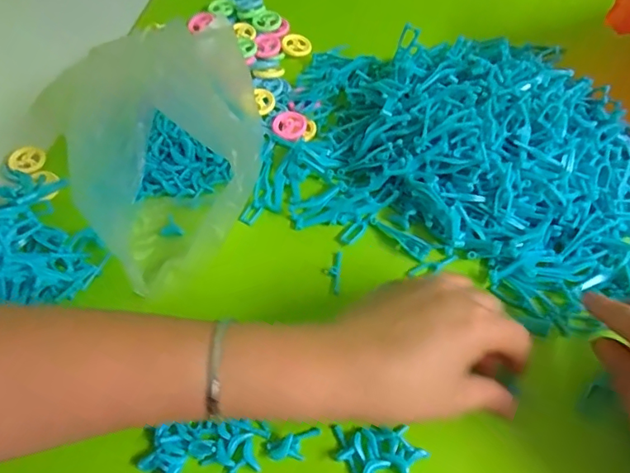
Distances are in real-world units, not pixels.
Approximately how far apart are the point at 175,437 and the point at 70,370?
10.3cm

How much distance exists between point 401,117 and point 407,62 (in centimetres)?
5.7

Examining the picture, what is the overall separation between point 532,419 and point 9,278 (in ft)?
1.124

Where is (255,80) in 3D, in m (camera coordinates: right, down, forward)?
(-0.053, -0.139, 0.459)

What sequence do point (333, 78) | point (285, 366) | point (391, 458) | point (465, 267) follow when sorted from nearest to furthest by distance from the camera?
point (285, 366) → point (391, 458) → point (465, 267) → point (333, 78)

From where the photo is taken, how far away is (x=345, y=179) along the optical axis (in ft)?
1.363

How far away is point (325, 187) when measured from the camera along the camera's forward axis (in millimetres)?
414

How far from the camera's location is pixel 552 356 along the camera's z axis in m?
0.341

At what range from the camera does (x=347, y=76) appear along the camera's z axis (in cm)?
45.6

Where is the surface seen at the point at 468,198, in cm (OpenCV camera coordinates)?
(11.2, -2.7, 37.3)

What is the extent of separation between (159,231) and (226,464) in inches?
6.99

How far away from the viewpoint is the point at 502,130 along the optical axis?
0.374 meters

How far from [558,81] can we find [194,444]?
374mm

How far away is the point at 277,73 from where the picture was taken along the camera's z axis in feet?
1.550

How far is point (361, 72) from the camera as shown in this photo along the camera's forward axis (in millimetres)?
450

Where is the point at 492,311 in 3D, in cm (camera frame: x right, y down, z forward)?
(10.1, 4.3, 29.2)

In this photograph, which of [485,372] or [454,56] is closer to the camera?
[485,372]

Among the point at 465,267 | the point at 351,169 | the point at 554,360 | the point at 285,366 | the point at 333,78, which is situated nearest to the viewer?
the point at 285,366

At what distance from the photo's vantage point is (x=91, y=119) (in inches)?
14.27

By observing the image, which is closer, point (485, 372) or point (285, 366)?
point (285, 366)

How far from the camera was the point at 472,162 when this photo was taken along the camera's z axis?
1.216 feet

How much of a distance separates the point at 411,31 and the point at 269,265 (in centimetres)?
22.8

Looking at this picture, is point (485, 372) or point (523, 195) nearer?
point (485, 372)
